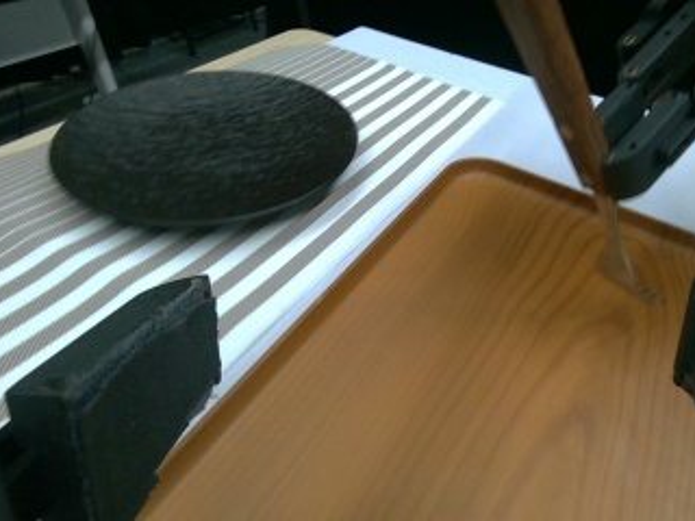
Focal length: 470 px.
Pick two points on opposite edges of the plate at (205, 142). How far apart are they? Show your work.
True size ≈ 20.2 cm
Opposite edges: (51, 163), (356, 136)
Size in pixels = √((356 - 51)² + (163 - 136)²) = 306 px
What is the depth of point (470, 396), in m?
0.23
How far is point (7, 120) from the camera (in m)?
1.58
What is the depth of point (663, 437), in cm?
22.3
